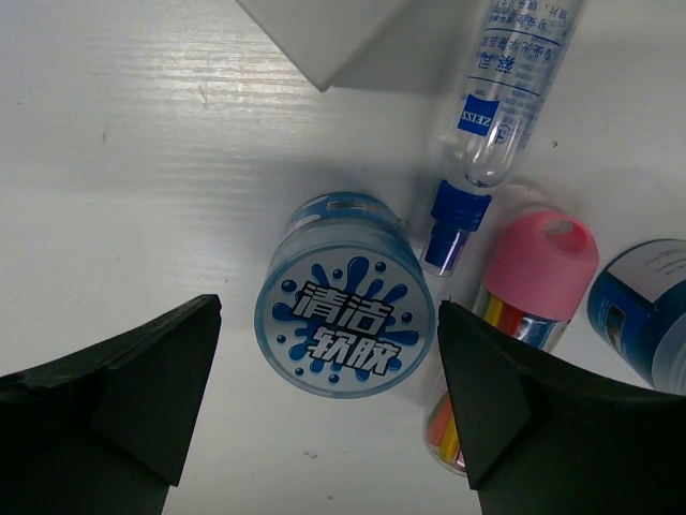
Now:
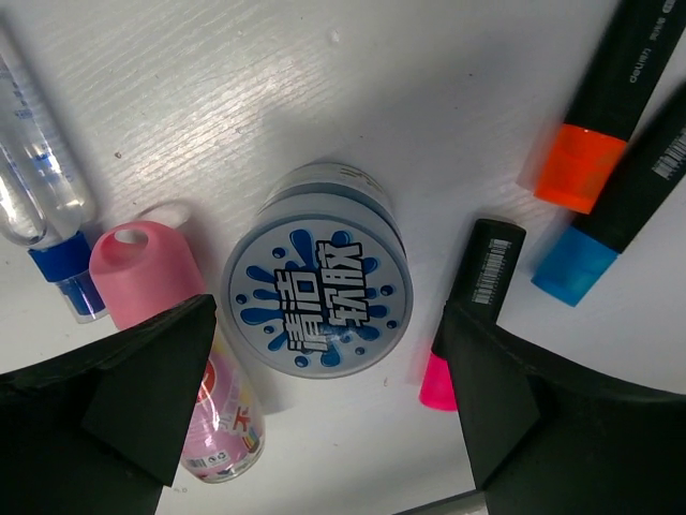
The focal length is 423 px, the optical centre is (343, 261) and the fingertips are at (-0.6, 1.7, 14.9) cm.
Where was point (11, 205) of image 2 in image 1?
[502, 147]
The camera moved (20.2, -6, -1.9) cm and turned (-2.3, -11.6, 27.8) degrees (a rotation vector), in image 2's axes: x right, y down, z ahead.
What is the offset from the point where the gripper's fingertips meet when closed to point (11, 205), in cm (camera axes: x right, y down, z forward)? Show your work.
In image 1: (502, 147)
Lens distortion: small
Without the rotation = (502, 147) rotated by (2.3, 11.6, -27.8) degrees = (522, 29)
Disparity in x = 522 − 11 = 511 px
Pixels from centre = 522 − 343 = 179 px
Depth = (focal length × move right − pixels from centre × move ahead) / disparity = (423 × 20.2 − 179 × (-1.9)) / 511 = (8544.6 − (-340.1)) / 511 = 8884.7 / 511 = 17.4 cm
Right of the camera ≈ -13.9 cm
Down from the camera ≈ -2.3 cm
Offset = (right, down, depth) − fingertips = (-13.9, -2.3, 17.4) − (-0.6, 1.7, 14.9) = (-13.3, -4.0, 2.5) cm
Between the fingers? no
